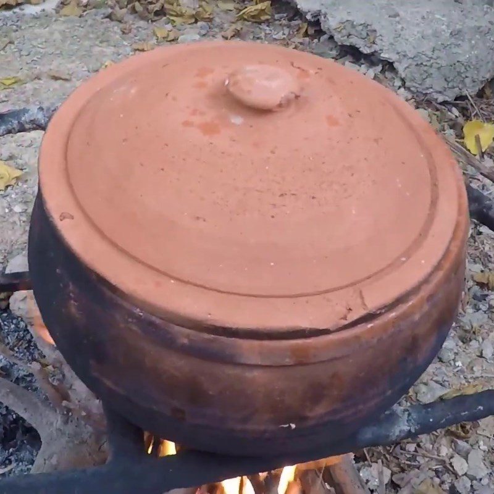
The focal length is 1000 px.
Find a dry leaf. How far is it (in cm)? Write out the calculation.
Location: (463, 391)
Edges: (439, 396), (485, 386)
Span in the image = √((485 - 439)² + (396 - 386)²) = 47 px
Physical span ≈ 4.3 cm
Depth = focal length × physical span / span in the image = 1000 × 4.3 / 47 = 91.5 cm
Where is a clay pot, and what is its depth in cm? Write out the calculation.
Location: (245, 246)
Edges: (41, 181), (455, 310)
Span in the image = √((455 - 41)² + (310 - 181)²) = 434 px
Physical span ≈ 26.0 cm
Depth = focal length × physical span / span in the image = 1000 × 26.0 / 434 = 59.9 cm
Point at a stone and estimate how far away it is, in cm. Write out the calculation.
Location: (429, 391)
Edges: (417, 394), (447, 389)
Span in the image = √((447 - 417)² + (394 - 389)²) = 30 px
Physical span ≈ 2.9 cm
Depth = focal length × physical span / span in the image = 1000 × 2.9 / 30 = 96.7 cm
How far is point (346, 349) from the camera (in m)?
0.579
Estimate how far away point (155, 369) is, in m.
0.585
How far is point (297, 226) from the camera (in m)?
0.592
